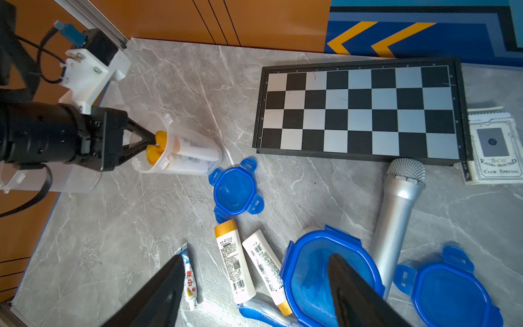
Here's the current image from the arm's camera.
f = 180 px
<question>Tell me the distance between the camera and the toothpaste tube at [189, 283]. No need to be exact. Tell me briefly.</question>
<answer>I'd say 327 millimeters.</answer>
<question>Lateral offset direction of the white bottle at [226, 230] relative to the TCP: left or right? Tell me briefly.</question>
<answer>I'm going with left.</answer>
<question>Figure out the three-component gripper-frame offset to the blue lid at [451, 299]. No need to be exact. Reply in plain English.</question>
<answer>Approximately 258 millimeters to the right, 175 millimeters down and 80 millimeters forward.</answer>
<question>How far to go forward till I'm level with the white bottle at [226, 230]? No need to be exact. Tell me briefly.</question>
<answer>Roughly 174 millimeters.</answer>
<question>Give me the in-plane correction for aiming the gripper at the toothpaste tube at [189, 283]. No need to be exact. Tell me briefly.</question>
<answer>Shift 119 millimeters to the left and 242 millimeters down.</answer>
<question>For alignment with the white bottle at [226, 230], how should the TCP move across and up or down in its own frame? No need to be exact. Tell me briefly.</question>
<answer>It's 54 millimeters to the left and 161 millimeters down.</answer>
